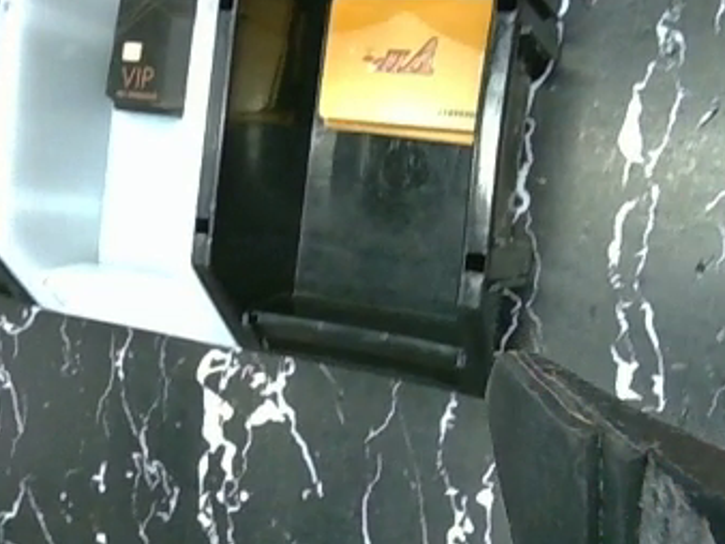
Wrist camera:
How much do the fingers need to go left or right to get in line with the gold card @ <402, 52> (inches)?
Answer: 2.4 inches to the right
